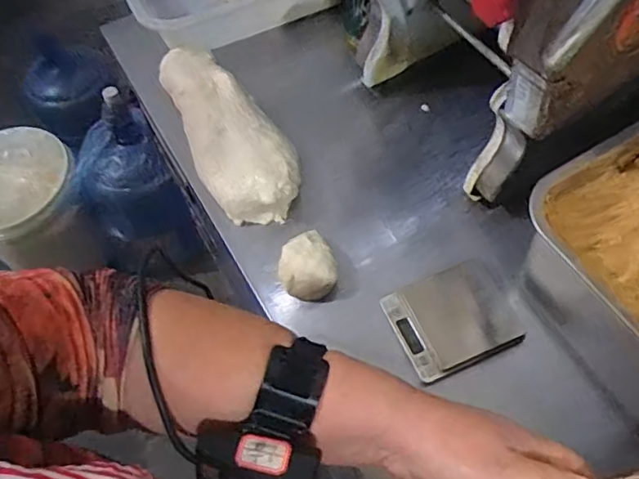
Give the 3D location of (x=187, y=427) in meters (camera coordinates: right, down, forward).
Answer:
(-0.078, 0.111, 0.337)

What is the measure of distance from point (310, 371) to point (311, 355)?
1.1 centimetres

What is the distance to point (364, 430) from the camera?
13.23 inches

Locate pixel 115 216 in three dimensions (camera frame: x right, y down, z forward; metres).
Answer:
(-0.482, -0.055, 1.354)

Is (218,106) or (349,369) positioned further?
(218,106)

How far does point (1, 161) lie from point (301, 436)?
1283mm

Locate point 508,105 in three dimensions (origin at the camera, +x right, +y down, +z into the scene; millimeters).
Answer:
(181, -128, 547)

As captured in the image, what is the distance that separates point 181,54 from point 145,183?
56.2 cm

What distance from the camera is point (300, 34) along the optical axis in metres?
0.885

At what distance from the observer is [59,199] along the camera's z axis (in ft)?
4.326

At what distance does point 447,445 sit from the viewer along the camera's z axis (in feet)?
1.063

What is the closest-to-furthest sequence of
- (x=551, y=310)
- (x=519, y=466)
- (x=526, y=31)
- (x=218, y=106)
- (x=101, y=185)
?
1. (x=519, y=466)
2. (x=526, y=31)
3. (x=551, y=310)
4. (x=218, y=106)
5. (x=101, y=185)

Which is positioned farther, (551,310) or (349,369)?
(551,310)

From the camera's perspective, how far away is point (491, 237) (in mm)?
677

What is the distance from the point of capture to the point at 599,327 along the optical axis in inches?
21.68

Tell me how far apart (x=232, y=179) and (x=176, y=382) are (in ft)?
1.276

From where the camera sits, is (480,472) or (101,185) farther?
(101,185)

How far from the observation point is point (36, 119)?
4.913ft

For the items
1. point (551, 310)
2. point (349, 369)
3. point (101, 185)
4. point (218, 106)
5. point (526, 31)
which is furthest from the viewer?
point (101, 185)

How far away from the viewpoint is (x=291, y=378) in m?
0.342

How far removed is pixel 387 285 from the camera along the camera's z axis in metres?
0.652

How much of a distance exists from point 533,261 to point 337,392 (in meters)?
0.339

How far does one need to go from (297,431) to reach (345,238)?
448 mm
